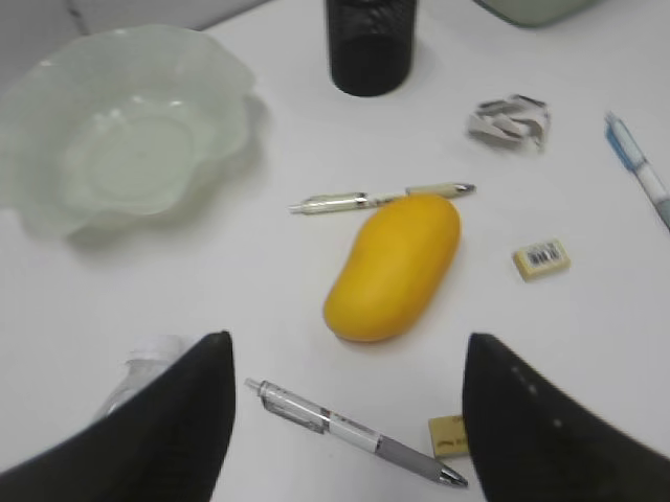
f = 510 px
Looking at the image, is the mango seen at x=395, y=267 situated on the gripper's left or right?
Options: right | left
right

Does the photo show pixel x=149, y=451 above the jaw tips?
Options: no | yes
no

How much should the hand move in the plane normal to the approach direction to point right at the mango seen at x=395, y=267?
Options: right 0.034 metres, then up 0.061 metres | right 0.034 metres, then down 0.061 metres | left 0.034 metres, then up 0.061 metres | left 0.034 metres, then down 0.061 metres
right 0.034 metres, then down 0.061 metres

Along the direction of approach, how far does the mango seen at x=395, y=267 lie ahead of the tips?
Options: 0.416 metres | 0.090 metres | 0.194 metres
0.194 metres

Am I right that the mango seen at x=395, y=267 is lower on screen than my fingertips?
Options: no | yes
no

